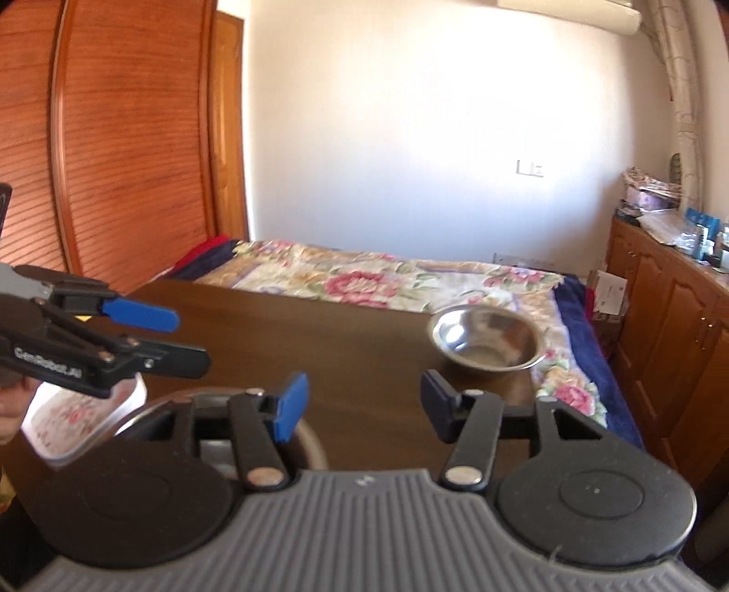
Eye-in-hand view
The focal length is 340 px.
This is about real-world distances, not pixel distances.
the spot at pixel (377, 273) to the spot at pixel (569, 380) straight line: 0.8 m.
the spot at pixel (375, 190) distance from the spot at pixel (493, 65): 1.1 m.
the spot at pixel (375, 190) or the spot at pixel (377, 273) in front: The spot at pixel (377, 273).
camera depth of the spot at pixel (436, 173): 1.9 m.
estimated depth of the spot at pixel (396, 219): 2.1 m.
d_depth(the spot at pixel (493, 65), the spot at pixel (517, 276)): 0.3 m.
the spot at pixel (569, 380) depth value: 0.7 m.
